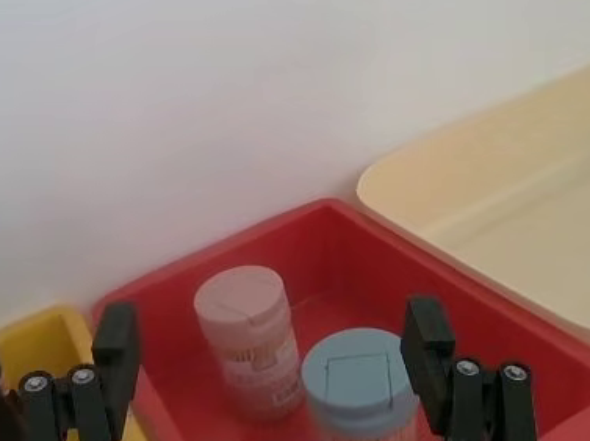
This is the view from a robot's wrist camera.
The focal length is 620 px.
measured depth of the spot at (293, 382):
34.9 cm.
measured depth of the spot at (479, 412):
14.1 cm.
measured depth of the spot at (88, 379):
14.5 cm.
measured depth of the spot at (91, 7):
33.6 cm.
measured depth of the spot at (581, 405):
27.9 cm.
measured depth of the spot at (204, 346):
40.9 cm.
